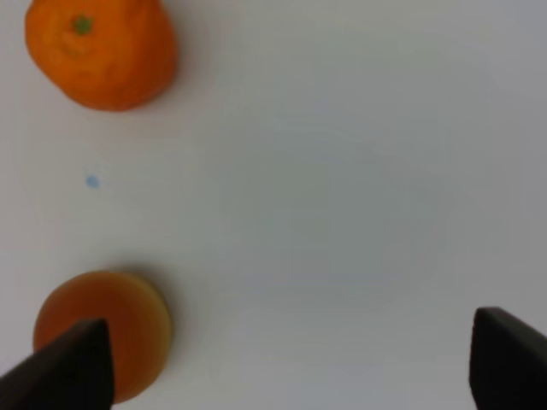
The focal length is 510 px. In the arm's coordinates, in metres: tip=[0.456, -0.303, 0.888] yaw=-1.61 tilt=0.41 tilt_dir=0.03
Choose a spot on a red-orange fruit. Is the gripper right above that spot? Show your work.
Red-orange fruit: at (131, 333)
Where the gripper would land: (290, 269)
Gap right in the picture ≈ -0.071 m
Gap up in the picture ≈ -0.024 m
Picture right, in the arm's axes = (cos(yaw), sin(yaw)) = (cos(-1.61), sin(-1.61)) = (-0.039, -0.999)
Picture up, in the arm's axes = (-sin(yaw), cos(yaw)) = (0.999, -0.039)
Move = gap right * picture right + gap up * picture up = -0.071 * (-0.039, -0.999) + (-0.024) * (0.999, -0.039) = (-0.021, 0.072) m
Target = tip + move = (0.456, -0.303) + (-0.021, 0.072) = (0.435, -0.231) m
Distance to move = sqrt((-0.021)^2 + 0.072^2) = 0.075 m
Lined up (within 0.02 m)? 0.075 >= 0.02, so no
